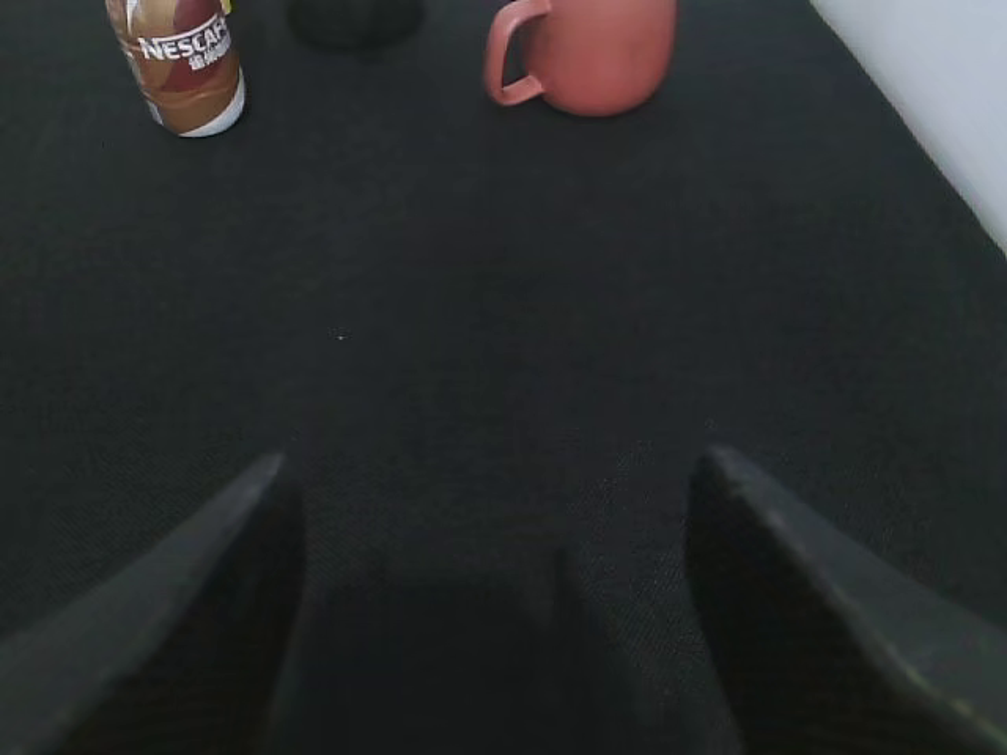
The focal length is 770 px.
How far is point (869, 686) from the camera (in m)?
0.069
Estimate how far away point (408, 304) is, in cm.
32.3
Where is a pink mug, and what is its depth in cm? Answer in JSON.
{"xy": [589, 46], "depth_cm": 37.4}
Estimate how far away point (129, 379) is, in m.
0.303
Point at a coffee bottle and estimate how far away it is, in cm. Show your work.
Pixel: (177, 62)
Edge pixels: (132, 73), (237, 53)
Span in pixels = √((237 − 132)² + (73 − 53)²) = 107 px
Physical span ≈ 4.9 cm
Depth = focal length × physical span ÷ span in pixels = 770 × 4.9 ÷ 107 = 35.3 cm
